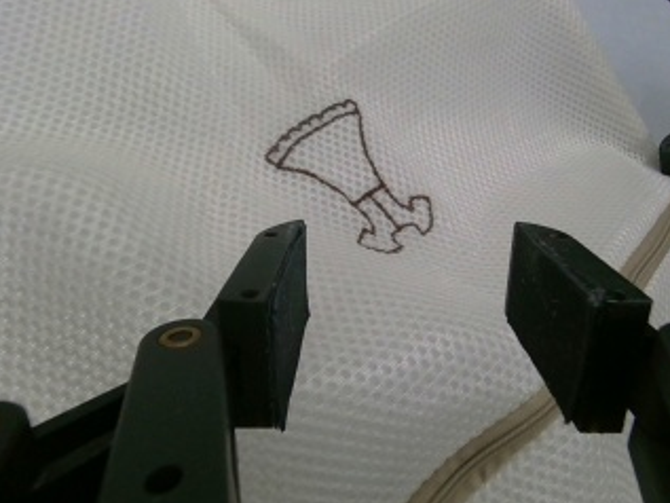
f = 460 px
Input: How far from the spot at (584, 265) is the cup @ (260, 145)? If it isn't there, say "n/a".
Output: n/a
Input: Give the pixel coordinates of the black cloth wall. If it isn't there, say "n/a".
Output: n/a
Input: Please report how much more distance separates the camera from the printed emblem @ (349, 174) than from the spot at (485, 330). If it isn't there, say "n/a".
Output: 0.038 m
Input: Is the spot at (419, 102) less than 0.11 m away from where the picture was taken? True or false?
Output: False
